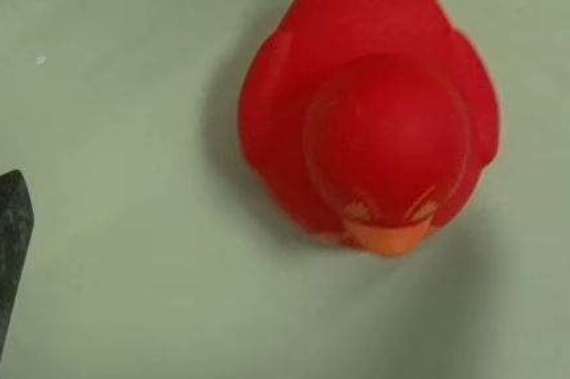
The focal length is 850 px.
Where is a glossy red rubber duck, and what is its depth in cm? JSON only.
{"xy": [367, 109], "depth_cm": 12.6}
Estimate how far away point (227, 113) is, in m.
0.17
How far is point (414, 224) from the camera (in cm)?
13.3
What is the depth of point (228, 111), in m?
0.17
